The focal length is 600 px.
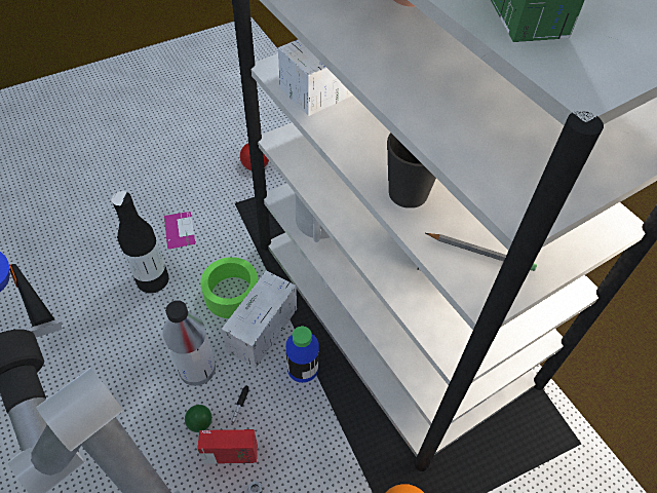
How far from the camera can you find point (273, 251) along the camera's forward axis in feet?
3.79

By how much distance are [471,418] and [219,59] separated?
1064mm

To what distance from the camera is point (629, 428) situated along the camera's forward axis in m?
1.79

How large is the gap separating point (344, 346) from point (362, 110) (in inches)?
17.02

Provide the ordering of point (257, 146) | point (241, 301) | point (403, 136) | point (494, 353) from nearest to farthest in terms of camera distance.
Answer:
point (403, 136) < point (494, 353) < point (257, 146) < point (241, 301)

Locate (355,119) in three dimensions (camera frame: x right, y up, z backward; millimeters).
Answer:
(35, 163, -775)

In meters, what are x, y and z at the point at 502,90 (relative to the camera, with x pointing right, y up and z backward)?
(0.174, 0.156, -0.603)

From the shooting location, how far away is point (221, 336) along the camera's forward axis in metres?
1.06

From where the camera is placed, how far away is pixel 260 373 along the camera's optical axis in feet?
3.35

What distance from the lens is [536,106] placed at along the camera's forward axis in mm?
590

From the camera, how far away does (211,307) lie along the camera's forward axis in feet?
3.51

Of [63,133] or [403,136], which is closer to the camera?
[403,136]

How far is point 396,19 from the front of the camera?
0.67 meters

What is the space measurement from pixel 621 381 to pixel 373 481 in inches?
50.57

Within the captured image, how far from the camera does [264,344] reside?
3.317 ft

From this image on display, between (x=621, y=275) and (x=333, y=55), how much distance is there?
43.7 cm

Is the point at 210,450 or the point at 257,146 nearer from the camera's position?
the point at 210,450

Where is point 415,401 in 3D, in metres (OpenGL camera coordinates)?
(0.121, -0.215, -0.839)

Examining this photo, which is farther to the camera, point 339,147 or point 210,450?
point 210,450

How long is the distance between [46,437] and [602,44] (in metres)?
0.61

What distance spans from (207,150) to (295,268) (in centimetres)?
38.1

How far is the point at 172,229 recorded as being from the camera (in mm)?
1197

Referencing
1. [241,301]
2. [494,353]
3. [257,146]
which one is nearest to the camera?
[494,353]
